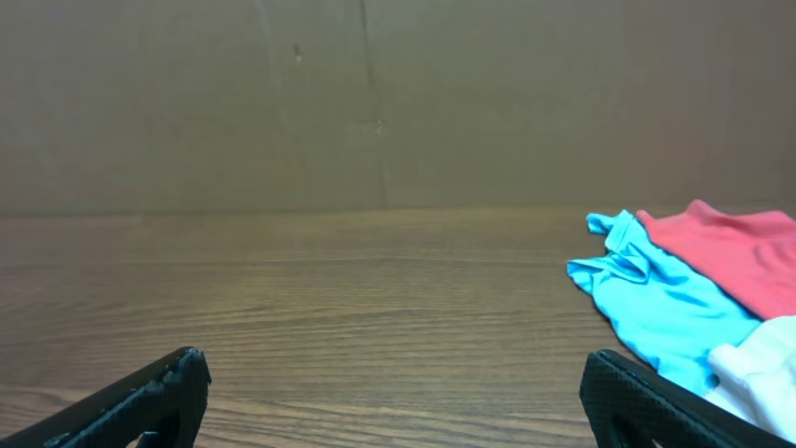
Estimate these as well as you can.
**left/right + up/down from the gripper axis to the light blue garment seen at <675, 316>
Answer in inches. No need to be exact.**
10 right, 6 down

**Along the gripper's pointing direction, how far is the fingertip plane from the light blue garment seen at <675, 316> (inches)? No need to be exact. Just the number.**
9

